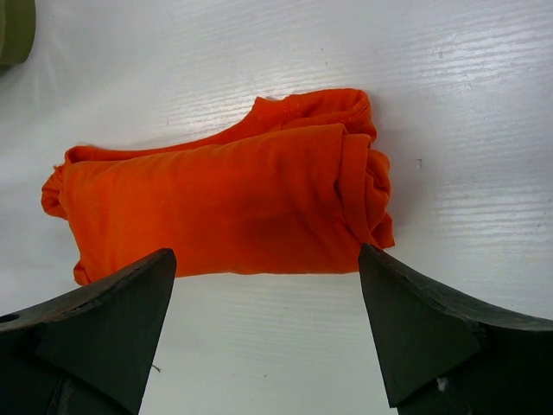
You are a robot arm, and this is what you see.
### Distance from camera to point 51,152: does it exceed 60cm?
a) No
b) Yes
a)

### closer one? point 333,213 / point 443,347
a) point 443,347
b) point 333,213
a)

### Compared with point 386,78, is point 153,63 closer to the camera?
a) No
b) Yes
a)

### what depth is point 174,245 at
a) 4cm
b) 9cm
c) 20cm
c)

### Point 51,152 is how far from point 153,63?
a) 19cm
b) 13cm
b)

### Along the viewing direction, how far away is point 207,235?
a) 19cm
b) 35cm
a)

